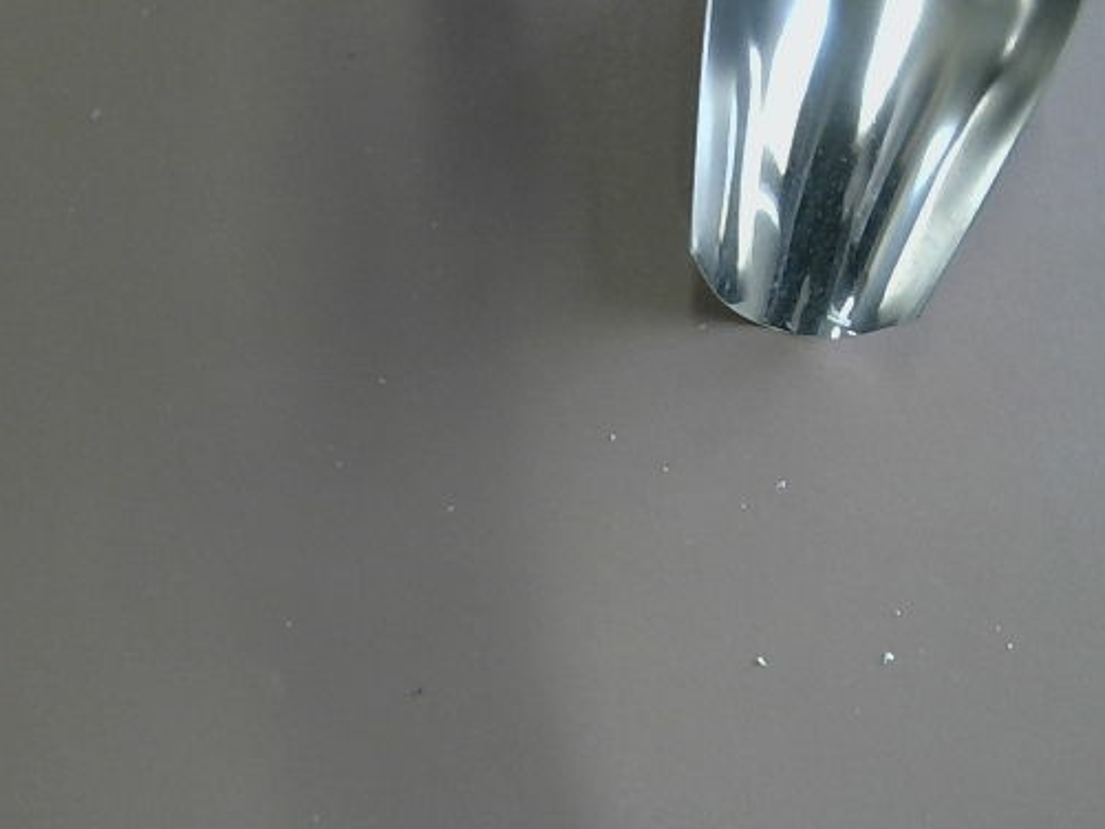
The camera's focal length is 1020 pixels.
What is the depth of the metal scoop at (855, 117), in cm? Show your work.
Physical size ≈ 8.7 cm
Edge pixels: (699, 107), (1020, 128)
Size in pixels = √((1020 − 699)² + (128 − 107)²) = 322 px
Depth = focal length × physical size / size in pixels = 1020 × 8.7 / 322 = 27.6 cm
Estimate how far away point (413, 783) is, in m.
0.319
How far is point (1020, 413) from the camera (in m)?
0.314
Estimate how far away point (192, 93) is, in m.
0.304
